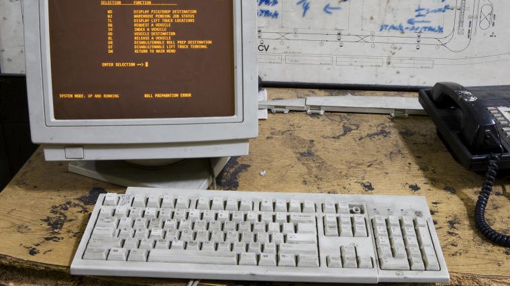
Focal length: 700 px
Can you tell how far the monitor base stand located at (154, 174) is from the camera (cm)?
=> Somewhere near 99.2 cm.
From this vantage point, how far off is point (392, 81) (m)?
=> 1.342 m, roughly.
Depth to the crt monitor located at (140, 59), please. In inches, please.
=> It's 36.7 in away.
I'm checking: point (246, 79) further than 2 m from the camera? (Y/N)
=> N
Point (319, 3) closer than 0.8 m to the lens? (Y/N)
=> N
